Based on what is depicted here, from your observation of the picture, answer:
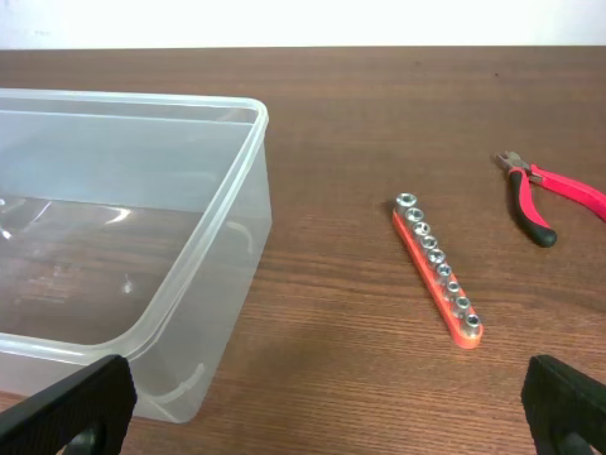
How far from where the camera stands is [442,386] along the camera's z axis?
8.82 inches

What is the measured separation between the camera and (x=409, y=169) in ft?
1.193

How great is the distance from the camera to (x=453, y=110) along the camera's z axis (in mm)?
426

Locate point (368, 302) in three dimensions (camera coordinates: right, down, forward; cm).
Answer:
(4.3, 5.0, 26.9)

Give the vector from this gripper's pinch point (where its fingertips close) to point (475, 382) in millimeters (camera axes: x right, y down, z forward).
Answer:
(92, 52, 129)

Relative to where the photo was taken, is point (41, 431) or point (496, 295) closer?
point (41, 431)

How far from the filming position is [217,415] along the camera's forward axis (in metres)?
0.227

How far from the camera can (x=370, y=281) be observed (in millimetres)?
281

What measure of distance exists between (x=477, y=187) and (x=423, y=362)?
0.170m

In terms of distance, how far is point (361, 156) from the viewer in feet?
1.263

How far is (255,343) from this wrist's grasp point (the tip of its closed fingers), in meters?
0.170

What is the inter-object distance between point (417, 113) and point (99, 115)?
0.989 ft

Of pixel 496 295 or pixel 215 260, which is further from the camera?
pixel 496 295

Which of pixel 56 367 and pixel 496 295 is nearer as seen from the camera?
pixel 56 367

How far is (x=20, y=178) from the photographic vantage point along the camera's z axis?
14.72 inches

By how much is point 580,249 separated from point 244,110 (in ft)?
0.830

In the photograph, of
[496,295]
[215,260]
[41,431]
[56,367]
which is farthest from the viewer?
[496,295]

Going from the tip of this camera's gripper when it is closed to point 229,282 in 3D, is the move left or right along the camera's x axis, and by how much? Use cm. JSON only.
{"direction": "left", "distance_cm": 4.7}

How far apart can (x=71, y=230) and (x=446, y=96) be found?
396mm

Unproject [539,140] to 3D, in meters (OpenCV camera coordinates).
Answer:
(0.224, -0.082, 0.375)

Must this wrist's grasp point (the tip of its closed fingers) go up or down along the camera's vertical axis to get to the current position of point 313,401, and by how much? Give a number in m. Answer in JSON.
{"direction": "down", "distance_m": 0.062}

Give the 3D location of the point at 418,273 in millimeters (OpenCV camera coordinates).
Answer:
(80, 32, 280)

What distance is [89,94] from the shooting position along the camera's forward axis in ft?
1.035

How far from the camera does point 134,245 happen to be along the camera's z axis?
0.330m

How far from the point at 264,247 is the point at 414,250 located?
0.111 metres

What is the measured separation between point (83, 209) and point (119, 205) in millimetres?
31

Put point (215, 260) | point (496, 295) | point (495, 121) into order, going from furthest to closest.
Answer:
point (495, 121) > point (496, 295) > point (215, 260)
